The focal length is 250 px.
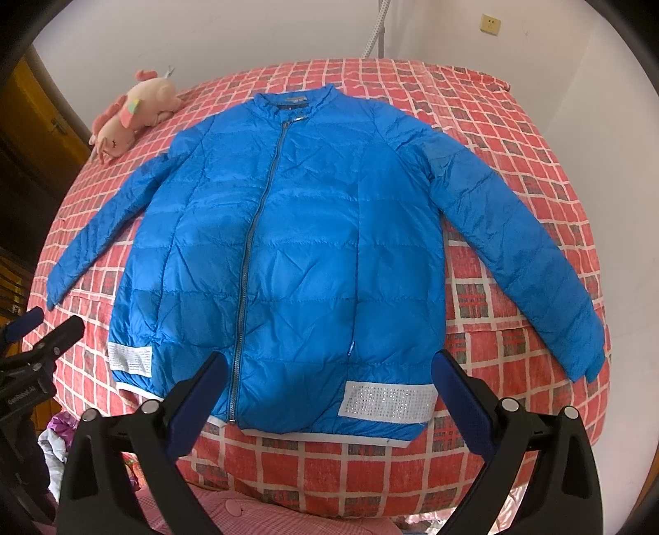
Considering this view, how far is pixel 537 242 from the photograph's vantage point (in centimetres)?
25.6

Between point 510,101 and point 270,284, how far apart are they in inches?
31.00

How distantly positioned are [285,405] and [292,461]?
0.071 metres

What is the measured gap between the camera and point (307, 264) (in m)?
0.280

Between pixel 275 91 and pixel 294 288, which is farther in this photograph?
pixel 275 91

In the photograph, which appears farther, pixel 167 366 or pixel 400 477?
pixel 167 366

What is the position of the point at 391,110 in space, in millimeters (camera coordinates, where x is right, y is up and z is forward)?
(113, 310, 382)

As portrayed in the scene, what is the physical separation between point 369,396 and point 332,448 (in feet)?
0.246

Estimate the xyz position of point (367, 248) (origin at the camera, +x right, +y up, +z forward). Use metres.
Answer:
(0.042, 0.034, 0.280)

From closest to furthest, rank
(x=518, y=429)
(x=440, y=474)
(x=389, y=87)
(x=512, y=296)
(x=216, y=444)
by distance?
(x=518, y=429), (x=440, y=474), (x=216, y=444), (x=512, y=296), (x=389, y=87)

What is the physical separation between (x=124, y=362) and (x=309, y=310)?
10.39 inches

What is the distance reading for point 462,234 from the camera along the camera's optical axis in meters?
0.294

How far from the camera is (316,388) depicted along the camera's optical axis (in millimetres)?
241

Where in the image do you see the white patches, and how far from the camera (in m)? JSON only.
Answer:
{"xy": [387, 401], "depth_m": 0.226}

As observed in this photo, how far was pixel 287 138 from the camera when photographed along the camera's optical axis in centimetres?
37.6

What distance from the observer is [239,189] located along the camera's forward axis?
33.3cm

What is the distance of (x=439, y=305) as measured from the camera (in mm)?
252

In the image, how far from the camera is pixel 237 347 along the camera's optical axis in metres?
0.259
